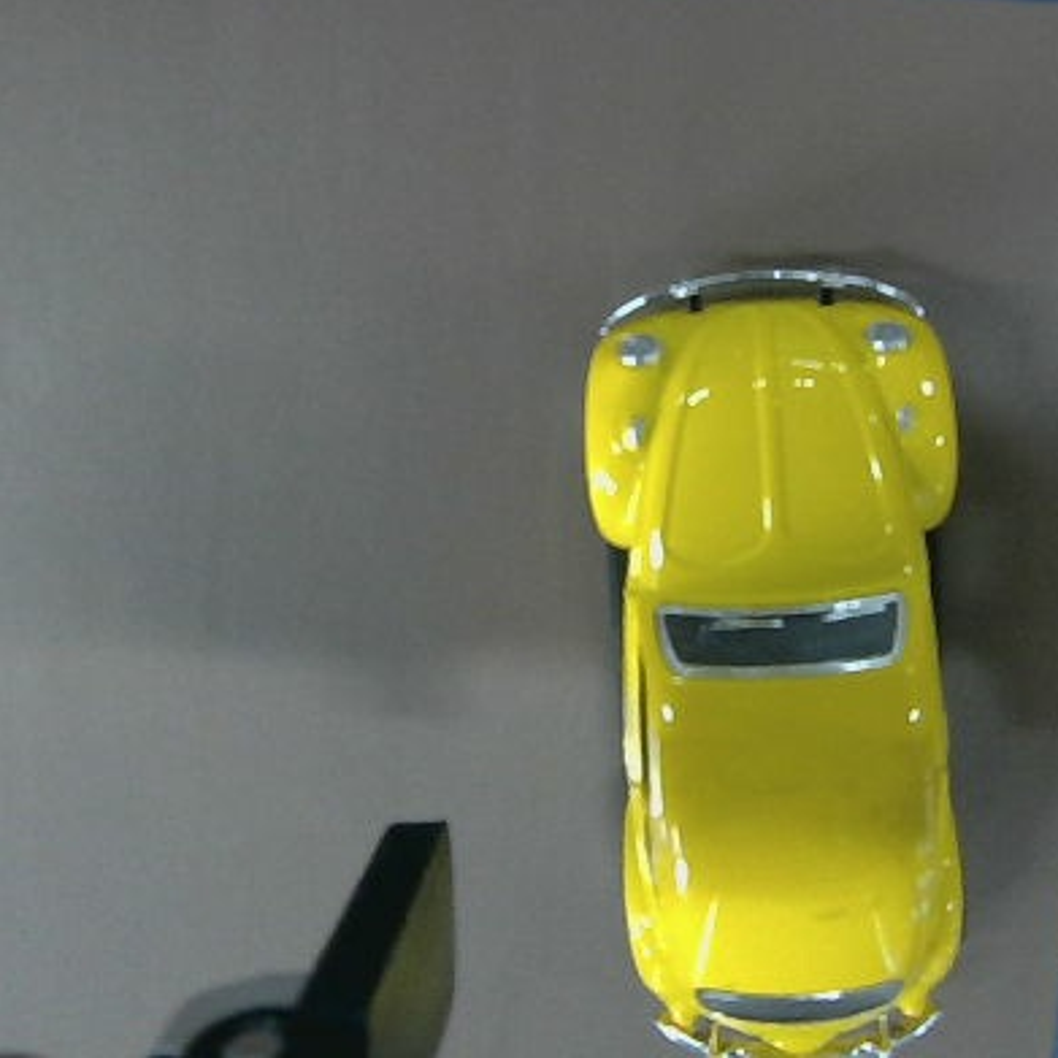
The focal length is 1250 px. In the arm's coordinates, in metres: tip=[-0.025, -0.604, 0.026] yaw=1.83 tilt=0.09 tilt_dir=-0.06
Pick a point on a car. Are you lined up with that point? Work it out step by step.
Car: pixel (769, 407)
Where the gripper would land: (791, 862)
Gap right in the picture ≈ -0.003 m
Gap up in the picture ≈ 0.059 m
Picture right, in the arm's axes = (cos(yaw), sin(yaw)) = (cos(1.83), sin(1.83)) = (-0.256, 0.967)
Picture up, in the arm's axes = (-sin(yaw), cos(yaw)) = (-0.967, -0.256)
Move = gap right × picture right + gap up × picture up = -0.003 × (-0.256, 0.967) + 0.059 × (-0.967, -0.256) = (-0.056, -0.018) m
Goal = tip + move = (-0.025, -0.604) + (-0.056, -0.018) = (-0.081, -0.622) m
Length of the move = √((-0.056)² + (-0.018)²) = 0.059 m
Lined up (within 0.02 m)? 0.059 ≥ 0.02, so no
